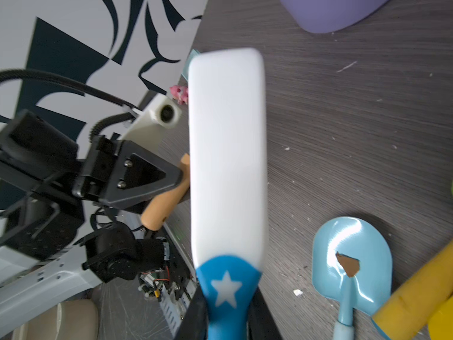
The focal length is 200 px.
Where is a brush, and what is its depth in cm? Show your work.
Location: (227, 154)
Endpoints: (190, 203), (266, 202)
Size in pixels = √((266 − 190)² + (203 − 202)²) = 76 px
True size ≈ 3.0 cm
Depth = focal length × true size ÷ size in pixels = 200 × 3.0 ÷ 76 = 7.9 cm
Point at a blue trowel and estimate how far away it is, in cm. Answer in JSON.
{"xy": [366, 241], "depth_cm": 19.8}
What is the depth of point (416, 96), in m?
0.197
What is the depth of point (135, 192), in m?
0.191
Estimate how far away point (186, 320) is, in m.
0.064
